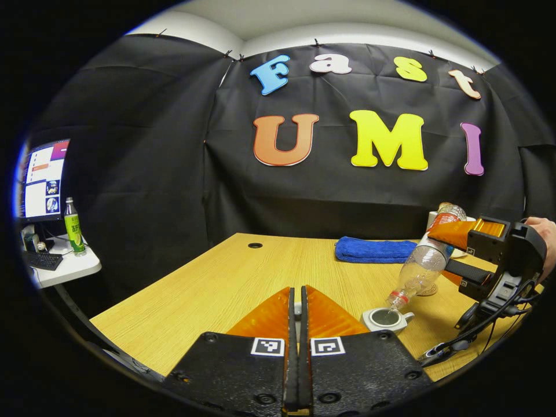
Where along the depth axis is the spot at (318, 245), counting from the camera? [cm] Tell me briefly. Looks like 63.2 cm.
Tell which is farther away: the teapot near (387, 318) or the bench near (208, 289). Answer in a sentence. It would be the bench.
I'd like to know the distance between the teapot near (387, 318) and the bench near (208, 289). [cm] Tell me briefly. roughly 32.7 cm
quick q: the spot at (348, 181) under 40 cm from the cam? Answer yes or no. no
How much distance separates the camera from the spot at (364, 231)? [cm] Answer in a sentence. It's 67.7 cm away.
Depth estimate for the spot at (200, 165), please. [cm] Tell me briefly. Depth: 82.6 cm.
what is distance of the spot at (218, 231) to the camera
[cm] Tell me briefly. Around 88.7 cm.
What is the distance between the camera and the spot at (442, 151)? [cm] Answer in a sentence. The depth is 50.5 cm.
